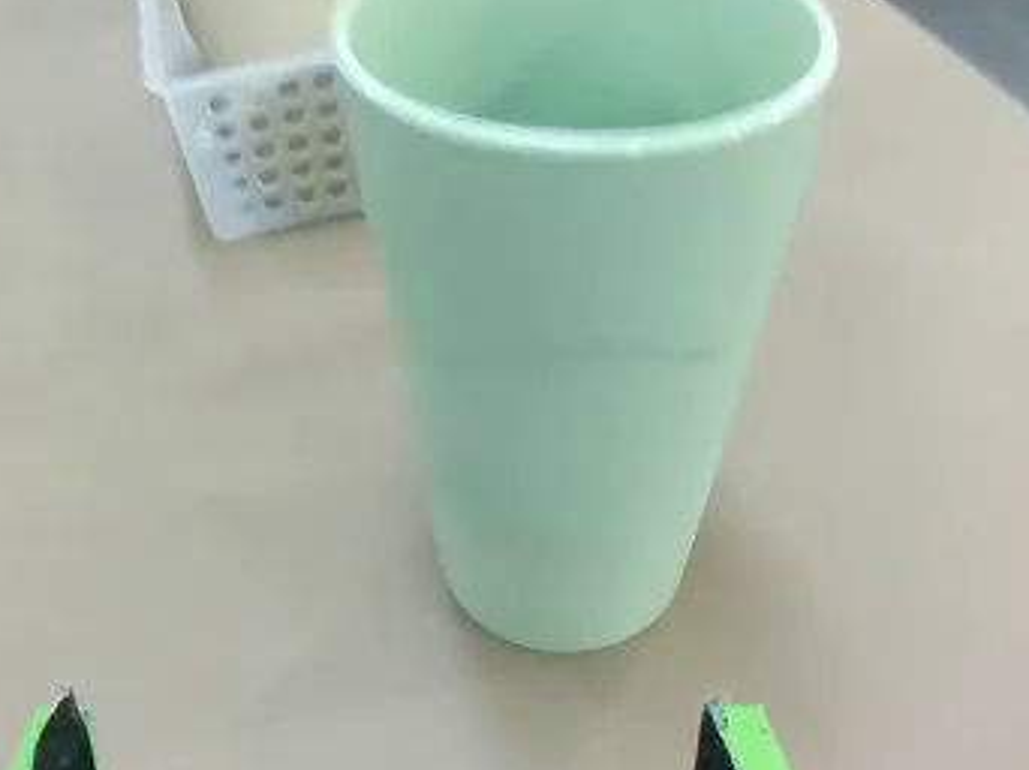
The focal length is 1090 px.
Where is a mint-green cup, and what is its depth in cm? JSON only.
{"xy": [588, 97], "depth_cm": 22.7}
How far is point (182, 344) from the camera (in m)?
0.362
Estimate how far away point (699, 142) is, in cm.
15.1
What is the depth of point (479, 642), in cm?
27.5
